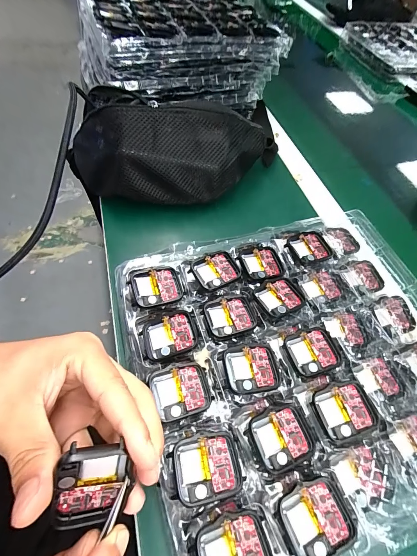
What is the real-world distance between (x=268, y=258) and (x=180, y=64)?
13.09 inches

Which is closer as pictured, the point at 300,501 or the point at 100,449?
the point at 100,449

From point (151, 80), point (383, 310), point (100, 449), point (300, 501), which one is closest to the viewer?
point (100, 449)

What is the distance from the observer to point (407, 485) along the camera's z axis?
0.657ft

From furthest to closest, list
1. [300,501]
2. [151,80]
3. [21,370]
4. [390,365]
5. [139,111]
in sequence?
1. [151,80]
2. [139,111]
3. [390,365]
4. [300,501]
5. [21,370]

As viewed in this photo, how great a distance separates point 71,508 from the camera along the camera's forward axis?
0.473 feet

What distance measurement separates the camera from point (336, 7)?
2.846 feet

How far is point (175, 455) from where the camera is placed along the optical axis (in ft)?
0.62

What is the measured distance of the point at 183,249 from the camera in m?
0.29

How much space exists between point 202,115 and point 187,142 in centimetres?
4.3

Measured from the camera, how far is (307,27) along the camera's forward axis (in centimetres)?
104.6

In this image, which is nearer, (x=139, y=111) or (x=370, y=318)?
(x=370, y=318)

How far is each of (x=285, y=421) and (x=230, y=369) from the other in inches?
2.13

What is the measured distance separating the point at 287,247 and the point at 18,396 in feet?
0.85

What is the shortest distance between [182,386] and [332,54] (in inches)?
43.62

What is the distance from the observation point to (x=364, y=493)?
0.20 meters

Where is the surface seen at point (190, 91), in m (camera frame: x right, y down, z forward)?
(-0.029, -0.302, 0.457)

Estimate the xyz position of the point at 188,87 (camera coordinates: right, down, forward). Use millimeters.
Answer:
(-31, -303, 451)

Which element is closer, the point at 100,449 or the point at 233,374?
the point at 100,449

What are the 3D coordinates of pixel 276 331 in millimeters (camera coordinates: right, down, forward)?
(61, 49, 257)

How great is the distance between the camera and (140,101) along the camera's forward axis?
1.122 feet

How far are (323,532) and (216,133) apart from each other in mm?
393

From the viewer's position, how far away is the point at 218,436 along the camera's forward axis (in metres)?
0.20
